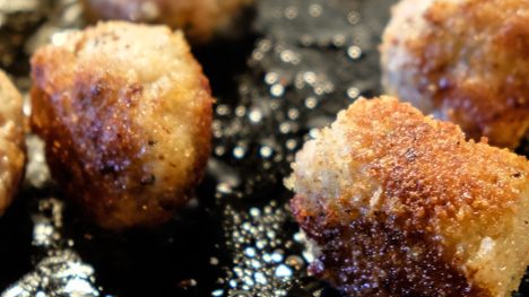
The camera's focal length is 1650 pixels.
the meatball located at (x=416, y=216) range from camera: 10.1 in.
